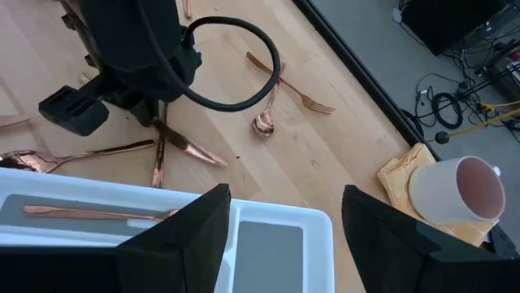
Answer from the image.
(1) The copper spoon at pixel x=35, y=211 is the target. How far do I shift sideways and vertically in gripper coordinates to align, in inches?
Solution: The alignment correction needed for the copper spoon at pixel x=35, y=211 in the gripper's frame is 9.9 inches to the left and 4.2 inches down.
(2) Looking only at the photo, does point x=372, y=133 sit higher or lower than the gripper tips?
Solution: Point x=372, y=133 is higher in the photo.
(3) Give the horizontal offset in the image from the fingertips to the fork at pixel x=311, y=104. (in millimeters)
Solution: Centering the tool tip on the fork at pixel x=311, y=104 calls for a sideways translation of 76 millimeters to the right.
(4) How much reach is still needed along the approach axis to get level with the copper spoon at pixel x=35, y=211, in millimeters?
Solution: Measured along the approach axis, the fingertips are short of the copper spoon at pixel x=35, y=211 by 142 millimeters.
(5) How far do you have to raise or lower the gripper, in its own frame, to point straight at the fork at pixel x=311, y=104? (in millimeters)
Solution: The TCP, moving up or down in the tool frame to center on the fork at pixel x=311, y=104, needs to go 34 millimeters down.
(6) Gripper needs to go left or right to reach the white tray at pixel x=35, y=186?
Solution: The side of the gripper that the white tray at pixel x=35, y=186 is on is the left.
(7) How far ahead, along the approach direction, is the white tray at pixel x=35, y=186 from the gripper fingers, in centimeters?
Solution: The gripper's remaining advance to be level with the white tray at pixel x=35, y=186 is 13.7 centimeters.
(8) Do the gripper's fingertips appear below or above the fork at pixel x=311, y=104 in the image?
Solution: In the image, the gripper's fingertips are below the fork at pixel x=311, y=104.
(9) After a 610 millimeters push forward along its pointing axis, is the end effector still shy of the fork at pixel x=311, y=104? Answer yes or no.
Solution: no
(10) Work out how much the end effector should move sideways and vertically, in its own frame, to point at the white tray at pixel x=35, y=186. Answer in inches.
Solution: In the gripper frame, pointing the fingers straight at the white tray at pixel x=35, y=186 calls for a shift of 9.4 inches to the left and 2.9 inches down.
